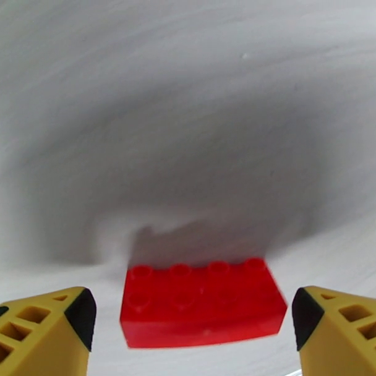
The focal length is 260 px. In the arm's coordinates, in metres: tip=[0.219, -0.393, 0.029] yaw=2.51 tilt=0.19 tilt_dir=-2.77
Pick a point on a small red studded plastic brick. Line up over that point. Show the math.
Small red studded plastic brick: at (202, 299)
Spot straight below the gripper: (191, 310)
Error right in the image ~ 0.004 m
Error up in the image ~ 0.007 m
Image right, in the arm's axes = (cos(yaw), sin(yaw)) = (cos(2.51), sin(2.51)) = (-0.807, 0.590)
Image up, in the arm's axes = (-sin(yaw), cos(yaw)) = (-0.590, -0.807)
Move = error right * image right + error up * image up = 0.004 * (-0.807, 0.590) + 0.007 * (-0.590, -0.807) = (-0.007, -0.003) m
Goal = tip + move = (0.219, -0.393) + (-0.007, -0.003) = (0.212, -0.396) m
Distance to move = sqrt((-0.007)**2 + (-0.003)**2) = 0.008 m
Lined up before the move (within 0.02 m)? 0.008 < 0.02, so yes
